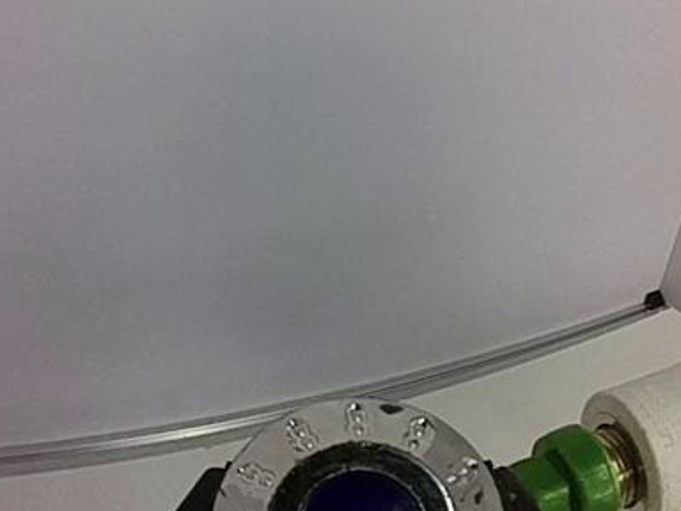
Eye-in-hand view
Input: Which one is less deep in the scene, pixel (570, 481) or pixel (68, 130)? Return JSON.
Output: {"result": "pixel (570, 481)"}
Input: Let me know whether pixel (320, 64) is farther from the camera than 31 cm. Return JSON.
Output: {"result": true}
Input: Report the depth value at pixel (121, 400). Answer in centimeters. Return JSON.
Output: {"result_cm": 50}
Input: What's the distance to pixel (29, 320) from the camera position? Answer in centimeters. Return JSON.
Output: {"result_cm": 44}
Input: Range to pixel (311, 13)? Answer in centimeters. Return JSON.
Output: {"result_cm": 42}
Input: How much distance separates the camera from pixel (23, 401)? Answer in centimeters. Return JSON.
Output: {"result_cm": 46}
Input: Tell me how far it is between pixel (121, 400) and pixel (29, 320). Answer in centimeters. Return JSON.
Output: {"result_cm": 11}
